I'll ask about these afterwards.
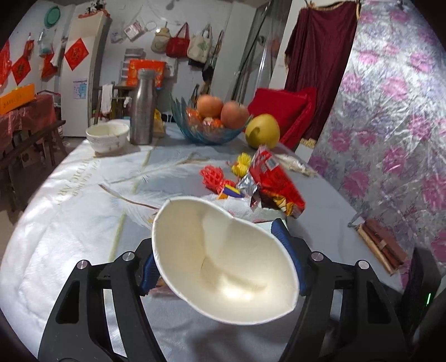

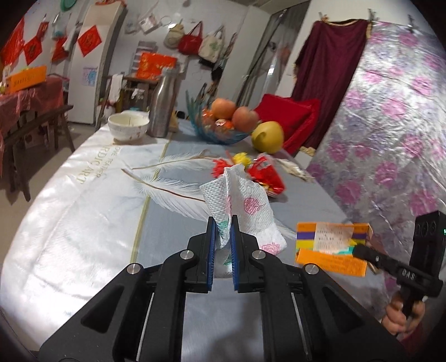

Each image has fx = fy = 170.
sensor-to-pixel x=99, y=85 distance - 61.5 in
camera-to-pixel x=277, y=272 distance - 2.4 in
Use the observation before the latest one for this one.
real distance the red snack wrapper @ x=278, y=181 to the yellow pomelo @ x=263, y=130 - 14.9 in
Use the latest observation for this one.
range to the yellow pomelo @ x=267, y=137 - 23.9 in
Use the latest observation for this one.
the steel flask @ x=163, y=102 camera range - 17.1 in
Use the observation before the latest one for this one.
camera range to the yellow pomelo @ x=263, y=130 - 21.8 in
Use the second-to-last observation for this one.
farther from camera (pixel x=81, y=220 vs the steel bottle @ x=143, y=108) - the steel bottle @ x=143, y=108
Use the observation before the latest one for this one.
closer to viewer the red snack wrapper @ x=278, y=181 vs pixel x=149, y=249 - pixel x=149, y=249
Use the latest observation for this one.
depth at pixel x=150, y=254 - 7.4 in
